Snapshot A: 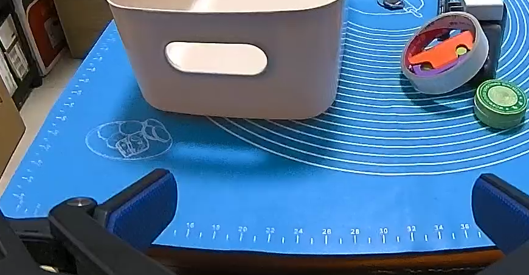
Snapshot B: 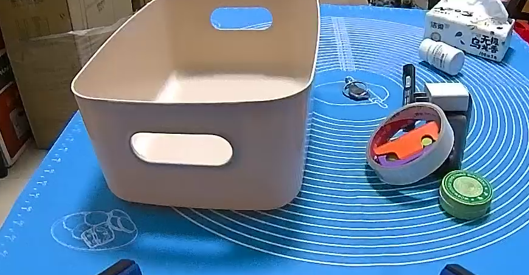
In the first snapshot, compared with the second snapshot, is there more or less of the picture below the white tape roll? more
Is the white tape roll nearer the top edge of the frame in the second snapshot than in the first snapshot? no
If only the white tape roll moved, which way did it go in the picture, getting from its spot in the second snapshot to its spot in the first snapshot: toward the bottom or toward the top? toward the top
